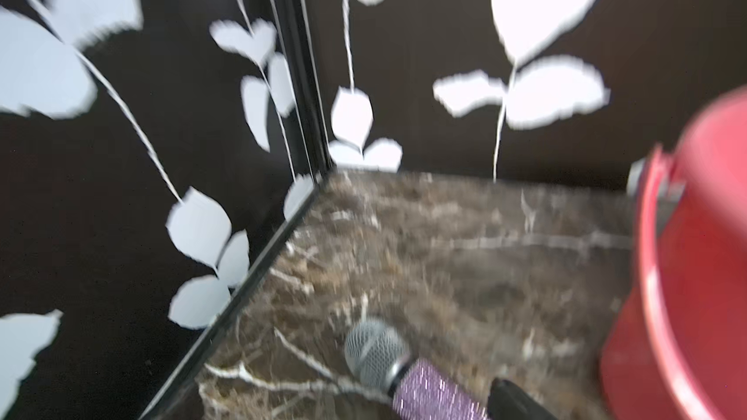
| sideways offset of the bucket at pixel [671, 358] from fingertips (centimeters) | right by 15.3 |
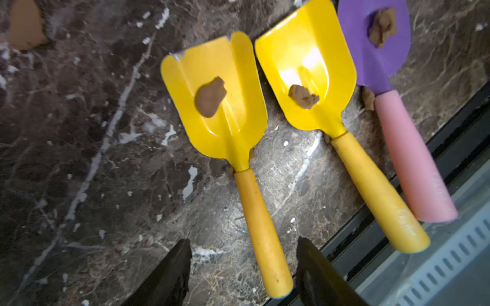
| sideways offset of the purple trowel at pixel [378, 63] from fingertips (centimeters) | right by 12.0 |
